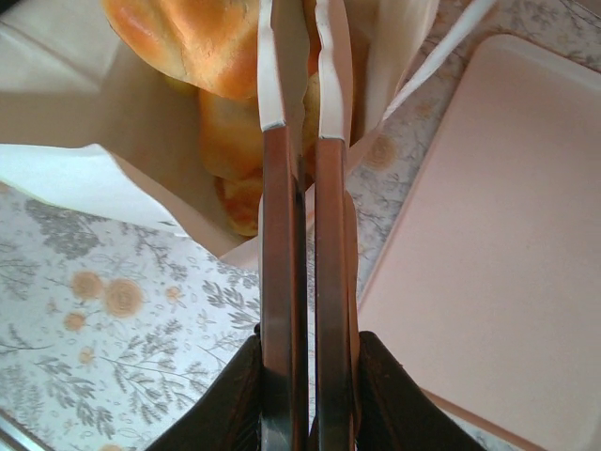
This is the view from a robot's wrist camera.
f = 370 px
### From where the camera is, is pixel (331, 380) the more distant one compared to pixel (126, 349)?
no

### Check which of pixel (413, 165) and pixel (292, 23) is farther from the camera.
Pixel (413, 165) is deeper.

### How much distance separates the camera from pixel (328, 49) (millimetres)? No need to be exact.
I'd estimate 95 mm.

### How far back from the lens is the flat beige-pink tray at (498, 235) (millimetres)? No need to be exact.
Estimated at 373 mm.

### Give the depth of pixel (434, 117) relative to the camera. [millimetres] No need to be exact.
Depth: 388 mm.

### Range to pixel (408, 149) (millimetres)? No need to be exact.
It's roughly 385 mm from the lens.

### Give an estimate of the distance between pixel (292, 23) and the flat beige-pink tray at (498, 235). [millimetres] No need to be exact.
Close to 342 mm.

